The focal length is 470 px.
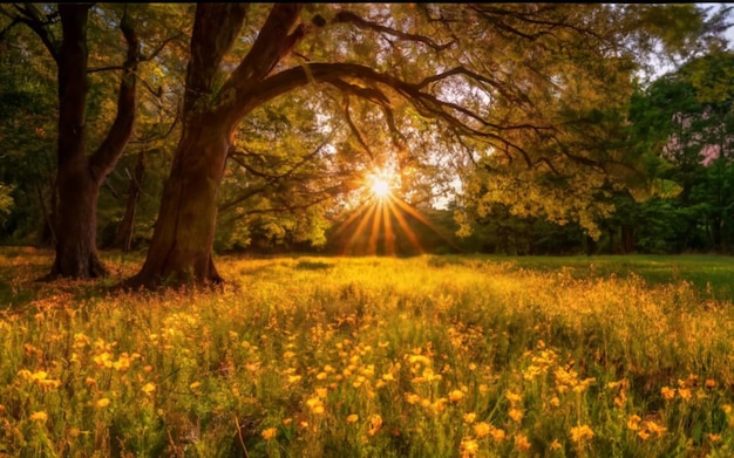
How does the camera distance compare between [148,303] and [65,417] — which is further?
[148,303]

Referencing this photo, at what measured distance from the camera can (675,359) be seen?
14.3ft

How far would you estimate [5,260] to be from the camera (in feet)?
60.0

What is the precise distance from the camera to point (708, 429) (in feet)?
10.1

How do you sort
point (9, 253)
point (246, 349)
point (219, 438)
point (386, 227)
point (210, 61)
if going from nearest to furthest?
1. point (219, 438)
2. point (246, 349)
3. point (210, 61)
4. point (9, 253)
5. point (386, 227)

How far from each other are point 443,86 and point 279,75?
379 centimetres

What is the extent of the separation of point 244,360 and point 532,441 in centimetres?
248

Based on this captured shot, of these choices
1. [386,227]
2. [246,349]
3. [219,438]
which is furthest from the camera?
[386,227]

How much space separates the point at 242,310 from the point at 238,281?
547 cm

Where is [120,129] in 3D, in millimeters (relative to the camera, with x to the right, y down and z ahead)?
(-7246, -2926, 13867)

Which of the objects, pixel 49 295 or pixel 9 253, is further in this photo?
pixel 9 253

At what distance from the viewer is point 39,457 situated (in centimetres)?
246

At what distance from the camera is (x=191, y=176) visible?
10.3 metres

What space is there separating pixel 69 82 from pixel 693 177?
50069 millimetres

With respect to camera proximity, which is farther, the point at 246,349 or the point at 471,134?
the point at 471,134

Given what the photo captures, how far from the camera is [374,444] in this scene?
8.89ft

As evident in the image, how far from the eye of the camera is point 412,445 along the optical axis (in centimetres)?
260

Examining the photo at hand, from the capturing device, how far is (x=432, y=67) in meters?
11.0

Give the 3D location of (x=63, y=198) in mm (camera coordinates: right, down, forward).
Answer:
(-8407, -846, 13102)

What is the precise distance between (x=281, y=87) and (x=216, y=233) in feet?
58.7

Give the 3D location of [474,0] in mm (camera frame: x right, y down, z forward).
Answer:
(1093, -2330, 4812)

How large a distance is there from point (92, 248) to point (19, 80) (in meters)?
4.82

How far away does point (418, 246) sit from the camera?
61.2 metres
